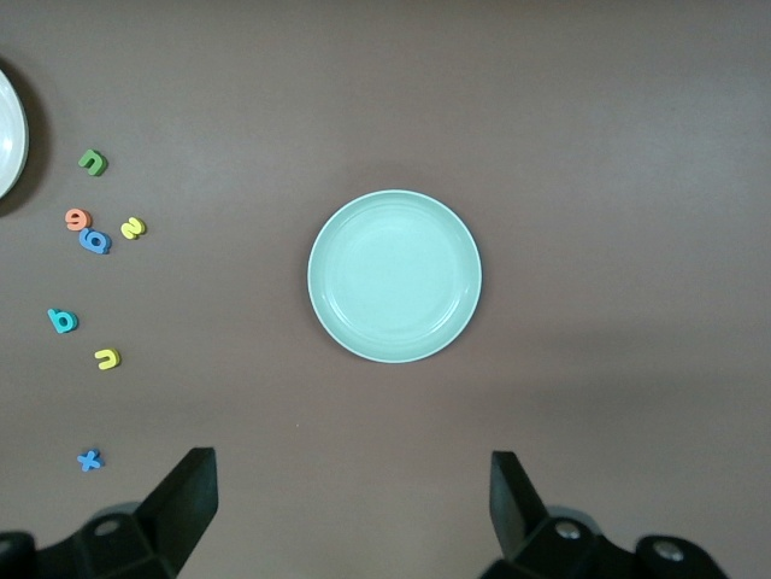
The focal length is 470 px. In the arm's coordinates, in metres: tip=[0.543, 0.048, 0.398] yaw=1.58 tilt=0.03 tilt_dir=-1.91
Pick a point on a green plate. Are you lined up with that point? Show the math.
Green plate: at (394, 265)
Going straight down, the gripper lands at: (385, 306)
Gap right in the picture ≈ 0.011 m
Gap up in the picture ≈ 0.048 m
Picture right, in the arm's axes = (cos(yaw), sin(yaw)) = (cos(1.58), sin(1.58)) = (-0.009, 1.000)
Picture up, in the arm's axes = (-sin(yaw), cos(yaw)) = (-1.000, -0.009)
Move = gap right × picture right + gap up × picture up = 0.011 × (-0.009, 1.000) + 0.048 × (-1.000, -0.009) = (-0.048, 0.011) m
Target = tip + move = (0.543, 0.048) + (-0.048, 0.011) = (0.495, 0.059) m
Distance to move = √((-0.048)² + 0.011²) = 0.049 m
Lined up (within 0.02 m)? 0.049 ≥ 0.02, so no
